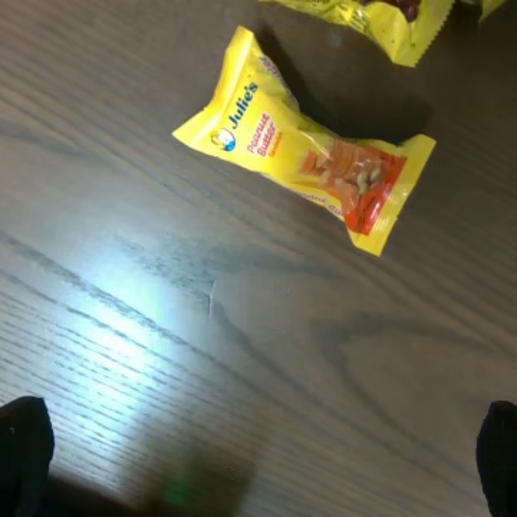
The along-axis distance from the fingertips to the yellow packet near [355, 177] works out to 15 centimeters.
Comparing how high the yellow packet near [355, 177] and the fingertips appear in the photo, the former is higher.
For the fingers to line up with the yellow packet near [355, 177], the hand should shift 5 centimeters right.
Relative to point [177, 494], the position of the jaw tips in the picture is higher.
